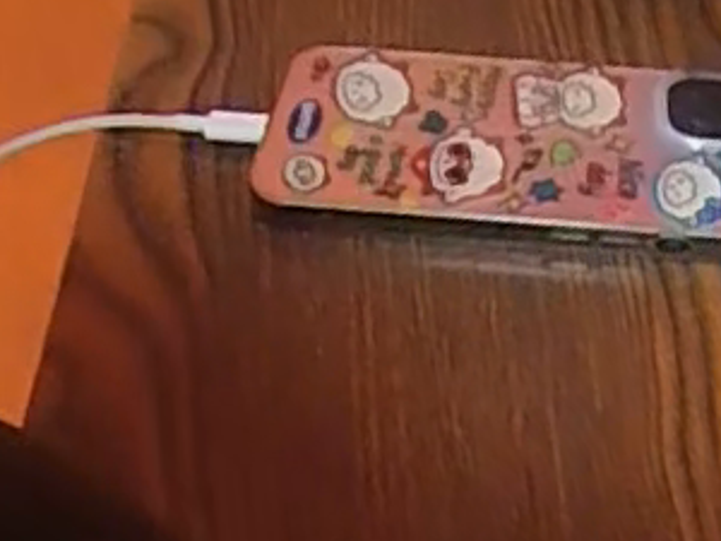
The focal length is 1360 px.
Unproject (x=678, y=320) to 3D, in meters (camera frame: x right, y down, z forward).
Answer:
(0.076, 0.012, 0.323)

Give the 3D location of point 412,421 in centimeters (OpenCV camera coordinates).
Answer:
(1.2, 3.4, 31.4)

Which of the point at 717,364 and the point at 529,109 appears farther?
the point at 529,109

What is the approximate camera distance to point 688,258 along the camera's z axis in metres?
0.34

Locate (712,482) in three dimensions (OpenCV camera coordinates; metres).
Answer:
(0.076, 0.046, 0.293)

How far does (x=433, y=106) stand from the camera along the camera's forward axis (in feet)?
1.21

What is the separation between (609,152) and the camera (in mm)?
351

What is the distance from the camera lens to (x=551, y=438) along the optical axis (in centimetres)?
31.0

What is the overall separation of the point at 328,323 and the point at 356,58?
0.281ft

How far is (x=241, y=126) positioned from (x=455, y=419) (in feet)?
0.37

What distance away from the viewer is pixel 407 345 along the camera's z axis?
1.083 ft

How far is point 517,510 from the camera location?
0.30m

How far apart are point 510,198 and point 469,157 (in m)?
0.02

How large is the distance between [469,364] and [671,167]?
7.7 cm

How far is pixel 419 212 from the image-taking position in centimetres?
35.3

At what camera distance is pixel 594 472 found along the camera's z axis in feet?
0.99

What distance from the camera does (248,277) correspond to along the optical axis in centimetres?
36.0

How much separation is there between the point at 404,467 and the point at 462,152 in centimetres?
9.1

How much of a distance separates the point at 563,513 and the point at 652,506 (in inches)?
0.76
